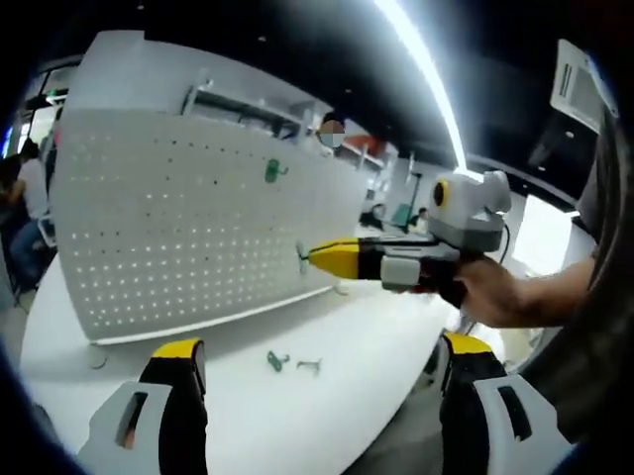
**Question:** When you look at this picture and think about how far things are from the camera, which would you say is nearer, the point at (355,301) or the white table at (297,416)?
**Answer:** The white table at (297,416)

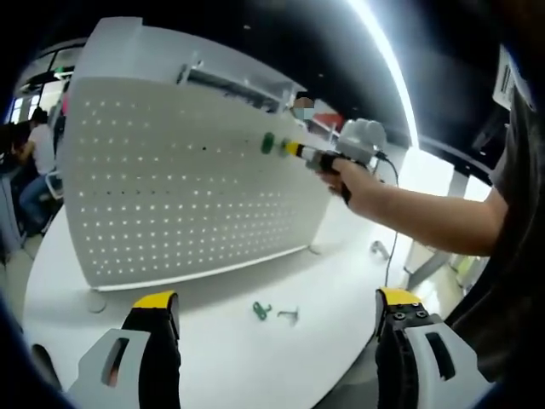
**Question:** When you look at this picture and think about how far things are from the camera, which would you say is nearer, the bench at (255,358) or the point at (323,242)?
**Answer:** The bench at (255,358)

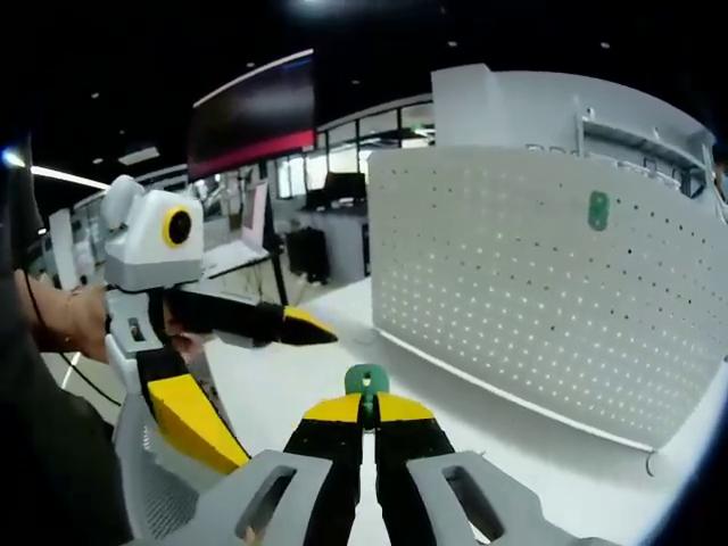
**Question:** When you look at this picture and think about how far things are from the camera, which would you say is nearer, the point at (225,213) or the green hook assembly at (366,379)?
**Answer:** The green hook assembly at (366,379)

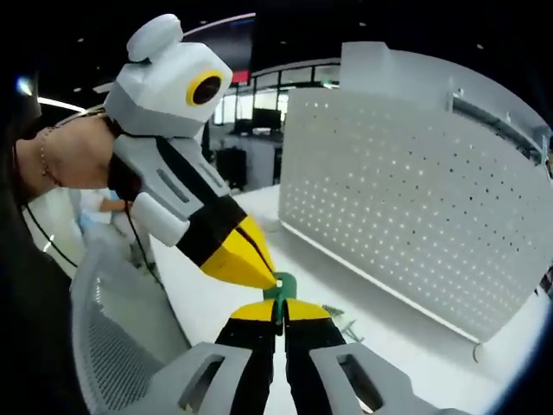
**Question:** When you look at this picture and think about how far things are from the camera, which would you say is nearer, the perforated mounting plate at (415,199) or the green hook at (281,287)?
**Answer:** The green hook

